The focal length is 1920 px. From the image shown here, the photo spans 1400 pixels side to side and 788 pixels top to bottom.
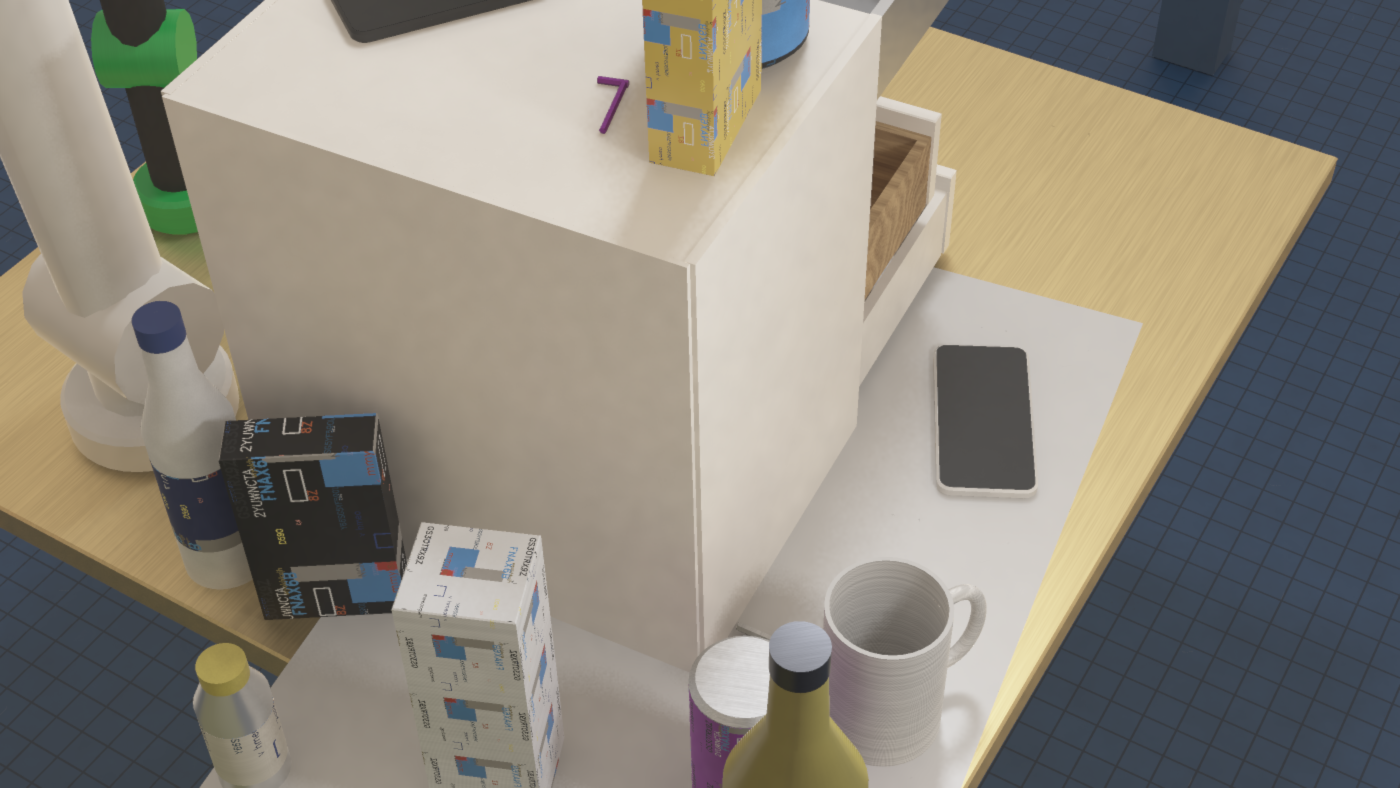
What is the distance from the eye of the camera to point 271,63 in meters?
1.144

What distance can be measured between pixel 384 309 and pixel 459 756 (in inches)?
10.76

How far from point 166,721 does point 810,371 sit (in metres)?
1.006

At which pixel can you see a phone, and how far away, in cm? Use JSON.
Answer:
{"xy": [984, 422], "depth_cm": 141.6}

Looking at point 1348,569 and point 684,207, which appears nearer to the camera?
point 684,207

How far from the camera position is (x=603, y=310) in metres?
1.066

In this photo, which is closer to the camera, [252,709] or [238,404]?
[252,709]

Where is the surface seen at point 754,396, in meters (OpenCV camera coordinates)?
(0.033, 0.002, 1.177)

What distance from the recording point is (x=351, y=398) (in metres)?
1.242

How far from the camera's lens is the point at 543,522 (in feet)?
4.050

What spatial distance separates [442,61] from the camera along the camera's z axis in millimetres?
1143

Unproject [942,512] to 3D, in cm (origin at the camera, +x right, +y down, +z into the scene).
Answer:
(17.3, 8.4, 136.7)

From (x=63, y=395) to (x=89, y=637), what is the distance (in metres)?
0.714

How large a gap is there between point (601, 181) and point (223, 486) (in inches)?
14.71

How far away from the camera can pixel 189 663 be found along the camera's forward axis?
2.028 metres

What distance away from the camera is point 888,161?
4.698 ft

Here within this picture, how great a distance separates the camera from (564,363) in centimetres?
111.4

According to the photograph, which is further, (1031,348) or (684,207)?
(1031,348)
